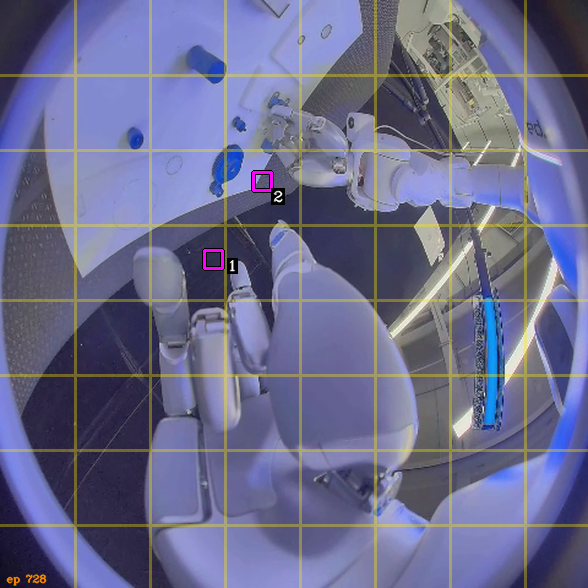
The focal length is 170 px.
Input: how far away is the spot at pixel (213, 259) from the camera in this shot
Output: 887 millimeters
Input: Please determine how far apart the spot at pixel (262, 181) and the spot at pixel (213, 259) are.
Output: 587 millimeters
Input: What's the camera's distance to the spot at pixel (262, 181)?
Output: 427 millimeters
